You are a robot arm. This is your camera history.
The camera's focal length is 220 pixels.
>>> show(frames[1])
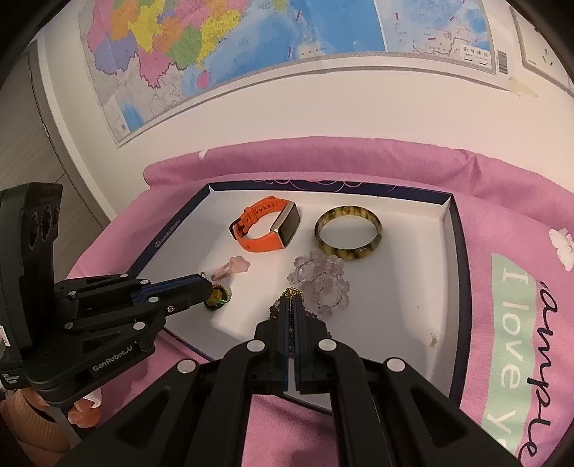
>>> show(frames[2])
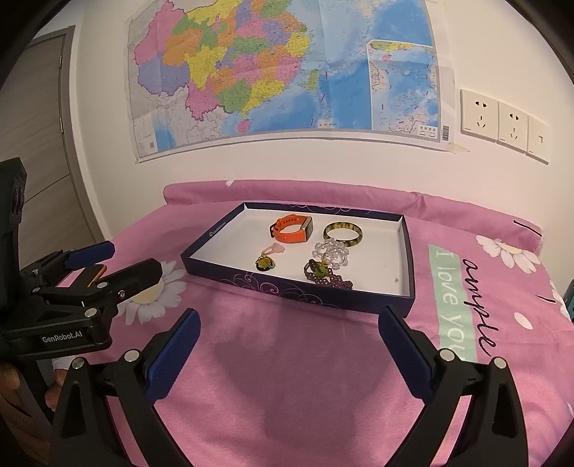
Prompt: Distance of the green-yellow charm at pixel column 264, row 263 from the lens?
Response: I'd say 11.5 inches.

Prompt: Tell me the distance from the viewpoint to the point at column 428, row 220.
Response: About 13.1 inches from the camera.

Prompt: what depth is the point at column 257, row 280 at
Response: Approximately 9.7 inches.

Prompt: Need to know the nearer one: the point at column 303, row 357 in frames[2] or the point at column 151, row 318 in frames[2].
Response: The point at column 303, row 357 in frames[2], it seems.

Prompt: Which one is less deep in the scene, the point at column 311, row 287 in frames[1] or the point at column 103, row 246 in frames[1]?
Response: The point at column 311, row 287 in frames[1] is closest.

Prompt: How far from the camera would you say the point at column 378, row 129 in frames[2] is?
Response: Somewhere near 13.4 inches.

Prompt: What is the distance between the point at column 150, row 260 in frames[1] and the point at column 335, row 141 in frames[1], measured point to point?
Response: Around 10.7 inches, point to point.

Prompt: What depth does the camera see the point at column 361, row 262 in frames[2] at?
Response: That's 11.2 inches.

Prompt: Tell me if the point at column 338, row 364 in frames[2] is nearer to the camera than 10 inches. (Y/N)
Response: Y.

